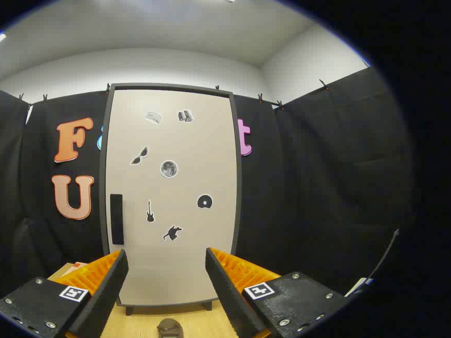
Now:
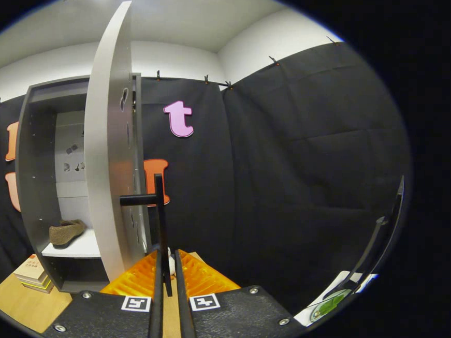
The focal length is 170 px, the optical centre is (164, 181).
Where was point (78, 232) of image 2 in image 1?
hidden
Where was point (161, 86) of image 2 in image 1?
hidden
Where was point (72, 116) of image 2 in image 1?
hidden
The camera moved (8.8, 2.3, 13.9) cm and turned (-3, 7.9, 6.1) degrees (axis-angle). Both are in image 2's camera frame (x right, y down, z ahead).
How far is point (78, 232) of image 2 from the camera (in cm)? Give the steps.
Same point in image 1: hidden, so can't triangulate
Depth: about 53.4 cm
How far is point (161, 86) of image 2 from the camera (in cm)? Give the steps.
Same point in image 1: hidden, so can't triangulate
Depth: about 81.6 cm
